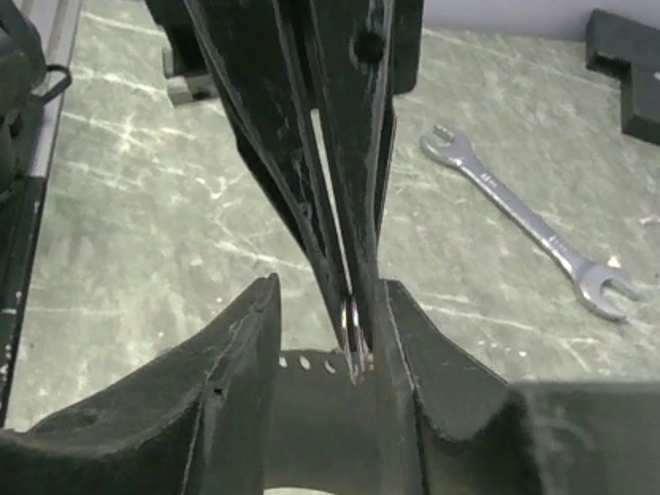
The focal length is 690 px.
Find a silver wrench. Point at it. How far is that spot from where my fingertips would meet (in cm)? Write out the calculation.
Where the fingertips would meet: pixel (328, 296), depth: about 14.9 cm
Silver wrench: pixel (448, 148), depth: about 60.4 cm
Forward = object depth - fingertip depth = 60.4 - 14.9 = 45.5 cm
Right of the fingertips: about 8.7 cm
Down from the fingertips: about -7.2 cm
Distance = sqrt(forward^2 + right^2 + down^2) = sqrt(45.5^2 + 8.7^2 + (-7.2)^2) = 46.9 cm
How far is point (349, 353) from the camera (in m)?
0.182
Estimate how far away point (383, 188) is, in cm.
19.3
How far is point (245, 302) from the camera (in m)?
0.133
